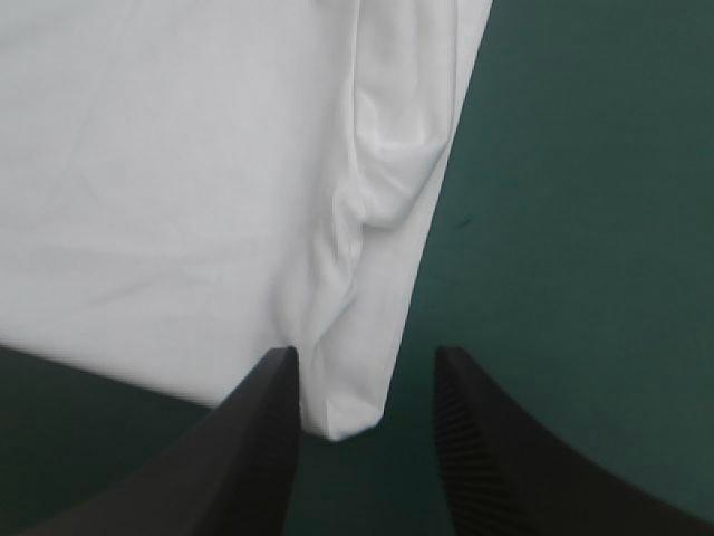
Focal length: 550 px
In this image, the depth of the surface at (122, 236) is roughly 24.3 cm.
Seen from the camera, the T-shirt at (167, 201) lies at a depth of 24.5 cm.
Going straight from the surface at (485, 63) to the surface at (577, 490) covers 21.6 cm.
